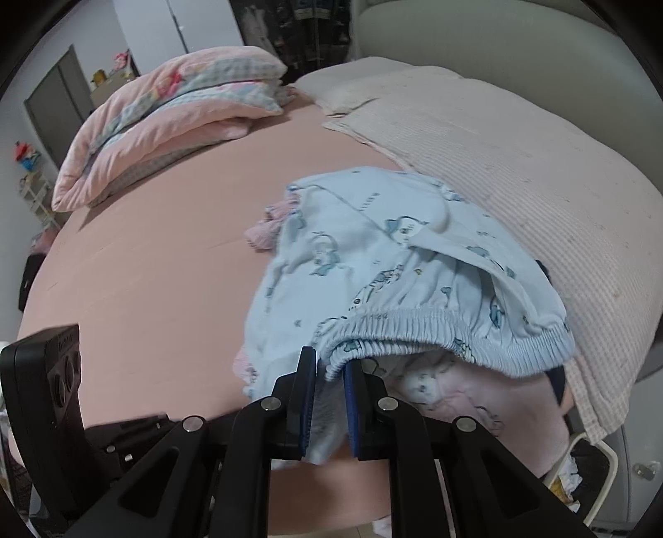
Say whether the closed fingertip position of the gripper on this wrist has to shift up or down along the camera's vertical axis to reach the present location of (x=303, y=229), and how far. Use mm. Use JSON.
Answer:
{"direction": "up", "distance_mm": 89}

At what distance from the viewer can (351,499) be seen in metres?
0.159

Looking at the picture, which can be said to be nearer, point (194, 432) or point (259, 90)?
point (194, 432)

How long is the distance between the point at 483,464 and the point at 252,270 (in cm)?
30.5

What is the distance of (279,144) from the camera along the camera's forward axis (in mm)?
520

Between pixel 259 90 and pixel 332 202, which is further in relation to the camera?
pixel 259 90

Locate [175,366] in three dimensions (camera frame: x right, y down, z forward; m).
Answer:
(-0.184, 0.090, 0.258)

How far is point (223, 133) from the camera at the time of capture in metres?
0.592

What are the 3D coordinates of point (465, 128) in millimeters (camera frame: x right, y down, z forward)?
(235, -282, 338)

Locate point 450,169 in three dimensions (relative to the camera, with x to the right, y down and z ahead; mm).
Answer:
(166, -167, 302)

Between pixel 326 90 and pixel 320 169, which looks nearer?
pixel 320 169

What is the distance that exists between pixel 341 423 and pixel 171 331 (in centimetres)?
26.7

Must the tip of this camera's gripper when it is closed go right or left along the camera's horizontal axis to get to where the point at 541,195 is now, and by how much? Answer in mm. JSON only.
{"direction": "right", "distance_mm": 250}

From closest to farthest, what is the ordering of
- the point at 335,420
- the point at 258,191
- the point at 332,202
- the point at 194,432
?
the point at 194,432
the point at 335,420
the point at 332,202
the point at 258,191

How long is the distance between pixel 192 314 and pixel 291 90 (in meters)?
0.955

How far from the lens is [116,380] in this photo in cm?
25.9

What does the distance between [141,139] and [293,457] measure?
2.776 ft

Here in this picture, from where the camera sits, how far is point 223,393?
0.232 m

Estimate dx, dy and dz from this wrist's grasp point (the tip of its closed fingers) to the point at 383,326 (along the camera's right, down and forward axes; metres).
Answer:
(0.024, -0.019, -0.011)

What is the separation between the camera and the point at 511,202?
9.09 inches

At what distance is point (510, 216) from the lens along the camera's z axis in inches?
8.94

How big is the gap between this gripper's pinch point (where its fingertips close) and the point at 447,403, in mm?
87

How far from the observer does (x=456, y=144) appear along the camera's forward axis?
1.052ft

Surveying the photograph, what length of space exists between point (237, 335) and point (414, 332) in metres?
0.208

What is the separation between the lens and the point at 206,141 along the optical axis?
60.9 cm

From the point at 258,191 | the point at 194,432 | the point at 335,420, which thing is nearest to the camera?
the point at 194,432

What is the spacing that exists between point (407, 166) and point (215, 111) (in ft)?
1.749
